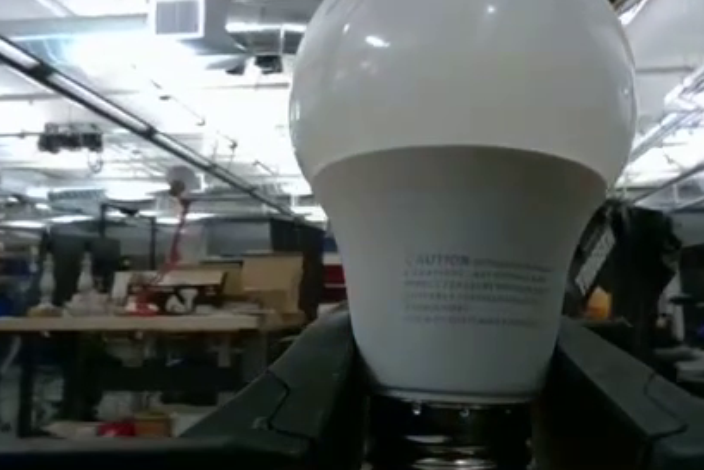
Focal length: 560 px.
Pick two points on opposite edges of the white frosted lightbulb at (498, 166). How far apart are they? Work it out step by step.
Physical size ≈ 5.1 cm
Edge pixels: (302, 166), (622, 166)
Apparent size = 622 - 302 = 320 px
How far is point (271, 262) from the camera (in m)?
2.504
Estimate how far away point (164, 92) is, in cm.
432.8
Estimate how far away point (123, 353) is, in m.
2.724
